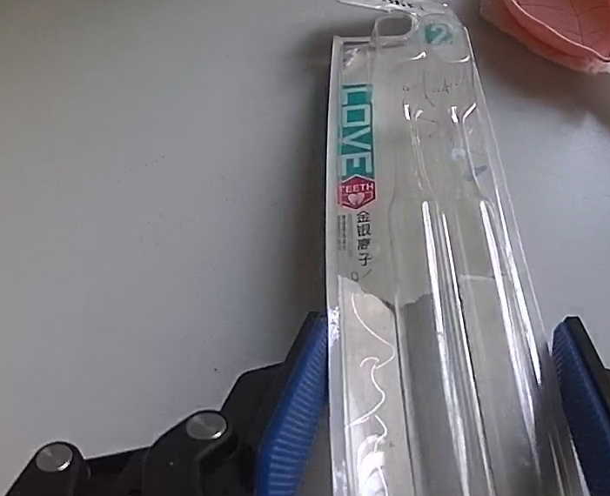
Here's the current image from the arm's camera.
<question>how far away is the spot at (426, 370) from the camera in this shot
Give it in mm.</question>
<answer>The camera is 112 mm from the spot at (426, 370).</answer>
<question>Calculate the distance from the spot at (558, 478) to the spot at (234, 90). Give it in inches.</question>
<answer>I get 6.8 in.</answer>
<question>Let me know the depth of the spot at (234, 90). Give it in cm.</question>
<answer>I'd estimate 20.3 cm.</answer>
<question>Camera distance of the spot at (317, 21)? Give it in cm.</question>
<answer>21.3 cm or so.</answer>
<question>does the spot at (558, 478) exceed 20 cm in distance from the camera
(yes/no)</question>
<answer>no</answer>
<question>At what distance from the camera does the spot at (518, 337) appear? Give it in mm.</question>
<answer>Depth: 113 mm.</answer>
